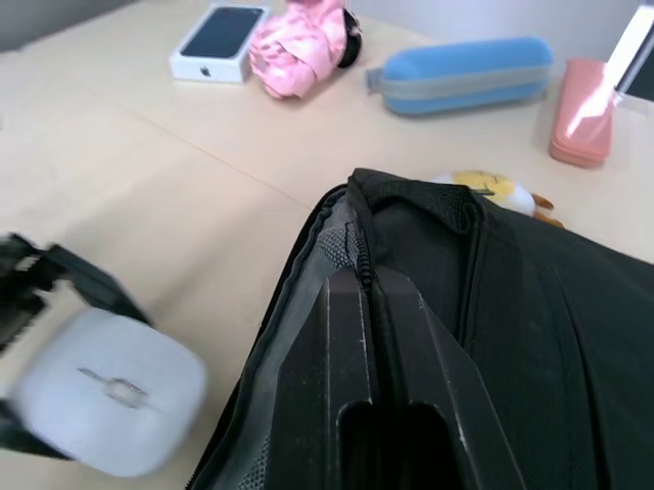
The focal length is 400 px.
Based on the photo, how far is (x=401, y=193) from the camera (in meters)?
0.13

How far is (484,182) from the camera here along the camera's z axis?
350 millimetres

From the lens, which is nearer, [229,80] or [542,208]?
[542,208]

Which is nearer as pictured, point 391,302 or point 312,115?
point 391,302

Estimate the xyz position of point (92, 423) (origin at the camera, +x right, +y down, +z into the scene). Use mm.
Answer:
(-96, 73, 162)

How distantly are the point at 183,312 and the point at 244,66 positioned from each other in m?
0.35

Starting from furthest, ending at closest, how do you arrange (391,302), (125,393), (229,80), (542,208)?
(229,80) > (542,208) > (125,393) > (391,302)

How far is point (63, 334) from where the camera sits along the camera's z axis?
0.622 ft

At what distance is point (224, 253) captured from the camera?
0.32m

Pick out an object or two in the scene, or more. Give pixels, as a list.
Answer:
- plush duck [491, 191]

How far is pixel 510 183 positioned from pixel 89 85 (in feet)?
1.66

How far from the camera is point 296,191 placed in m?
0.37

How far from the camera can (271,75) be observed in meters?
0.45

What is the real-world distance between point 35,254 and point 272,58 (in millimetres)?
343

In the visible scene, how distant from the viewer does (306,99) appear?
1.542 ft

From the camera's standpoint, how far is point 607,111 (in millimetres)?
424

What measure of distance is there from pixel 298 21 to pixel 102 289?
0.40 m

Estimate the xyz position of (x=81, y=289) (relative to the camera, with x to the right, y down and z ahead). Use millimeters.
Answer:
(-124, 23, 200)
